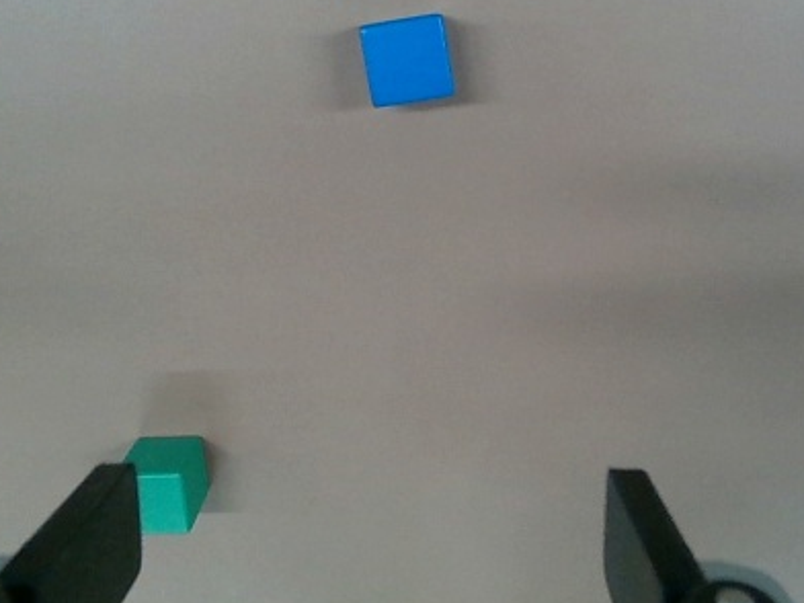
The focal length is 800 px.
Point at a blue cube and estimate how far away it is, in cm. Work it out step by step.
Location: (407, 60)
Opposite edges: (363, 70), (454, 54)
Apparent size = √((454 - 363)² + (70 - 54)²) = 92 px
Real size ≈ 5.5 cm
Depth = focal length · real size / apparent size = 800 · 5.5 / 92 = 47.8 cm
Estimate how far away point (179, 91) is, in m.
0.528
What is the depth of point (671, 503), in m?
0.606
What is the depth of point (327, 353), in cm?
57.6
